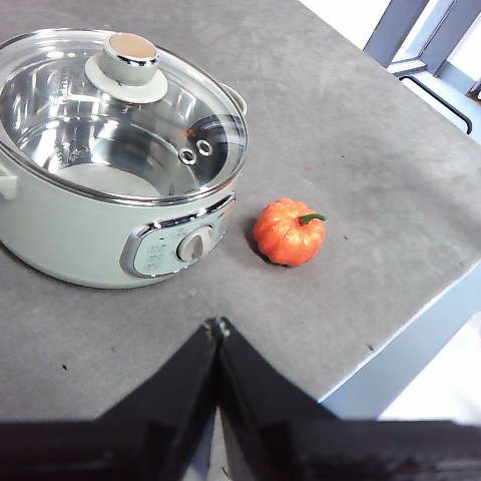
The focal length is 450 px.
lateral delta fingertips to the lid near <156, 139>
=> Roughly 2.6 in left.
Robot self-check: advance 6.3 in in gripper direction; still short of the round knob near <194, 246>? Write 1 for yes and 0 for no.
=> 1
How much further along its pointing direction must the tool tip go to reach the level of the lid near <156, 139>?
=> Looks like 15.8 in.
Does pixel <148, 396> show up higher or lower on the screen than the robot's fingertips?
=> Pixel <148, 396> is lower in the frame.
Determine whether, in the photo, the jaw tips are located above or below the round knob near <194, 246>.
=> In the photo, the jaw tips are below the round knob near <194, 246>.
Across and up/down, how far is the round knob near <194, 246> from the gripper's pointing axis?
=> It's 0.7 in left and 2.8 in down in the gripper's frame.
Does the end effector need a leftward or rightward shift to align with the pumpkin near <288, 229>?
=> Right for the pumpkin near <288, 229>.
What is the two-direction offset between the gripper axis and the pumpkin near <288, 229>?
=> In the gripper frame, pointing the fingers straight at the pumpkin near <288, 229> calls for a shift of 3.1 in right and 3.7 in down.
